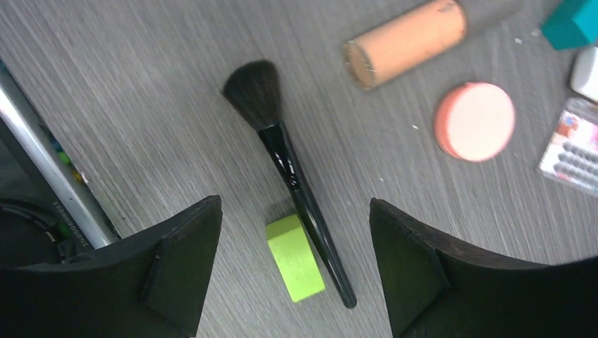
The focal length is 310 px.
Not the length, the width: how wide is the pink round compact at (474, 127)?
0.058 m.
